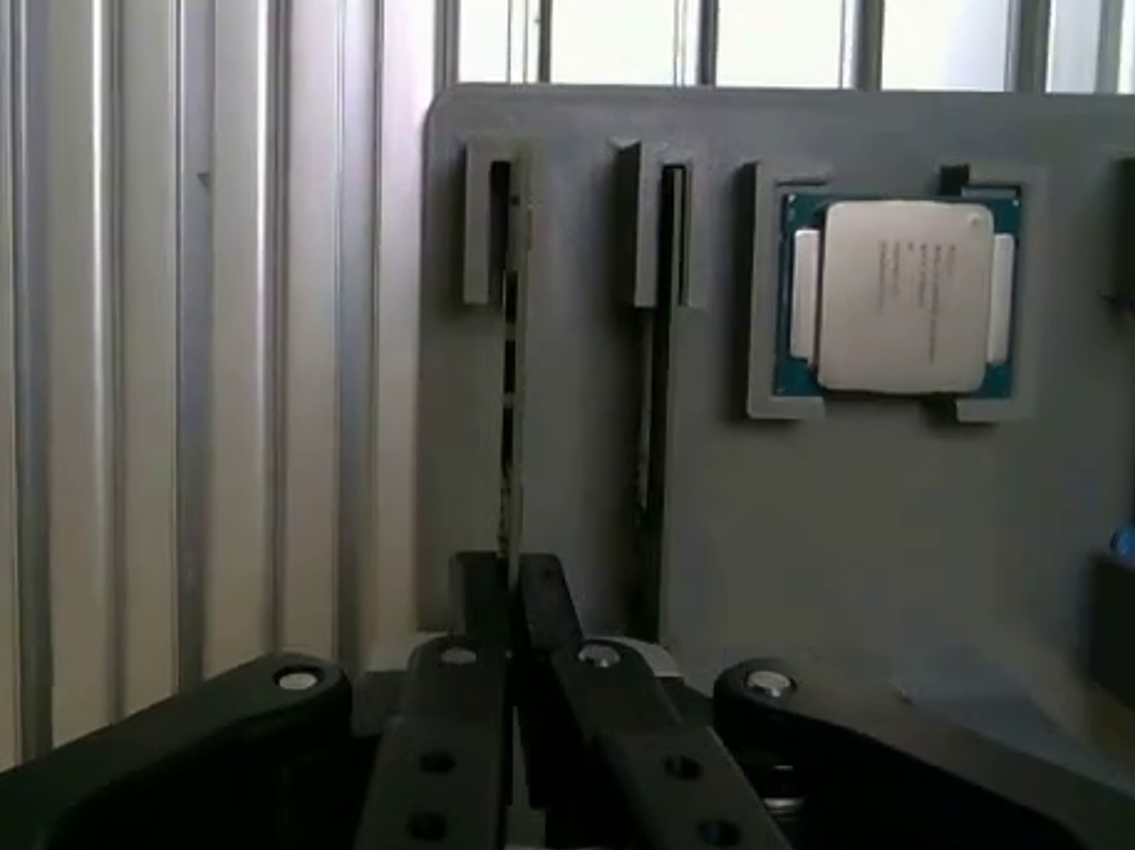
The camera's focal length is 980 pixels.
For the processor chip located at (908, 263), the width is 3.8 cm.
